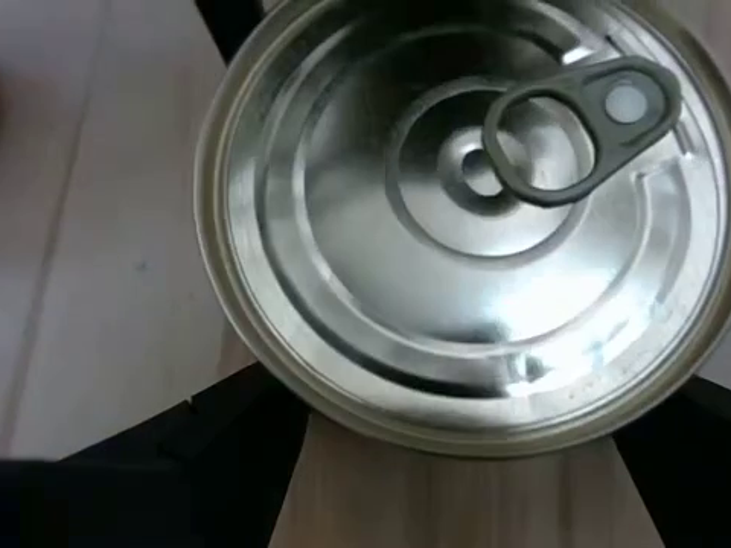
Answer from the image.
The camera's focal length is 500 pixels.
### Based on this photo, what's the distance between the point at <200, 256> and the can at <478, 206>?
Just about 6.9cm.

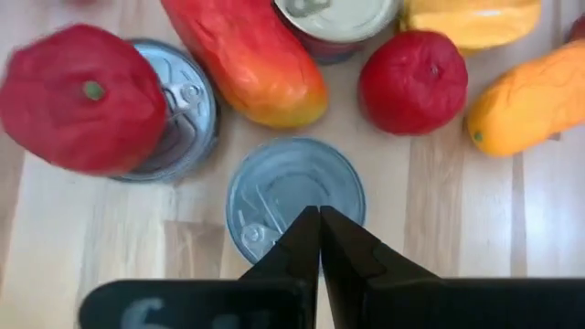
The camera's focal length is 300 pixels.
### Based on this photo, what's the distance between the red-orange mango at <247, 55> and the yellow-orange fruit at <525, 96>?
Just about 18.3cm.

